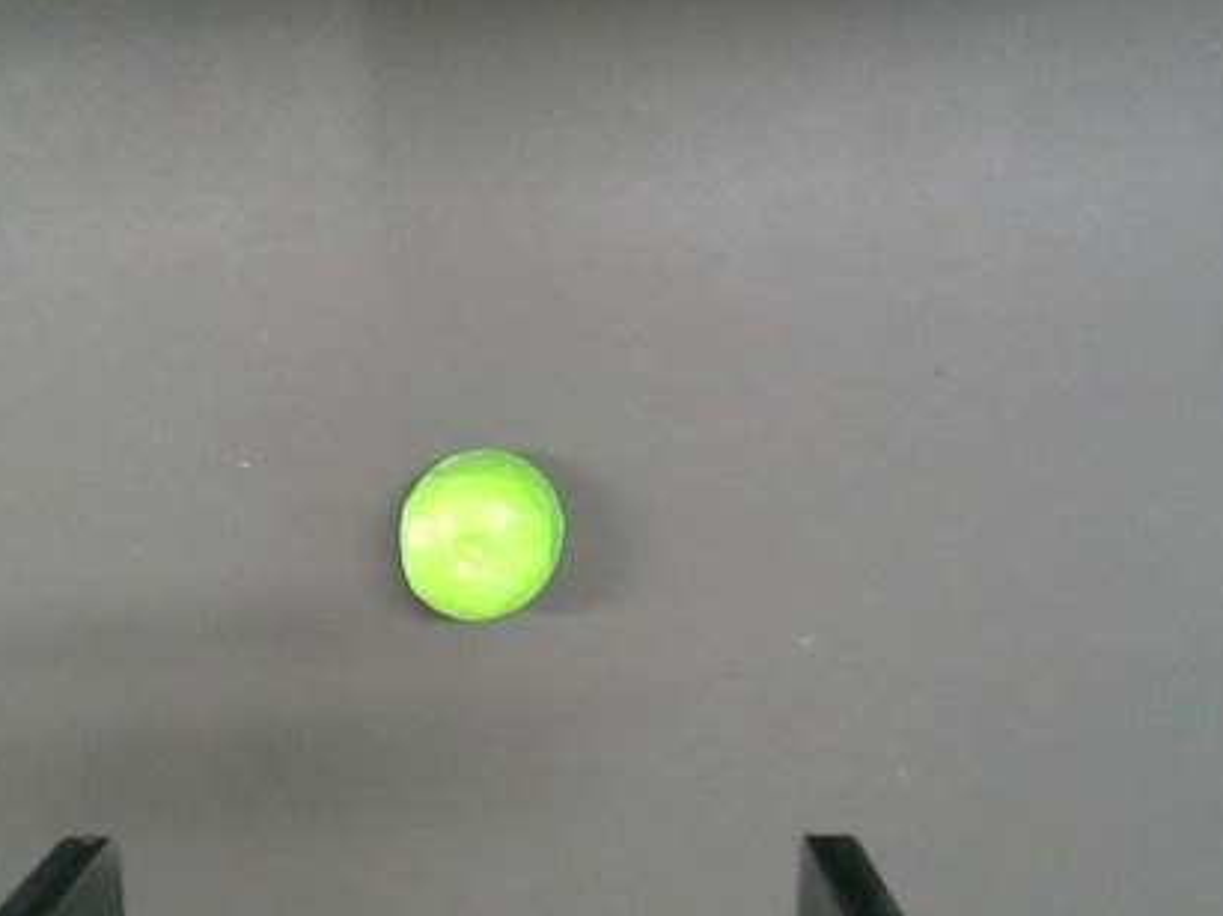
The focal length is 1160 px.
Q1. Give your best guess for how wide the apple is. Round it. Say it as you would aloud.
A1. eight centimetres

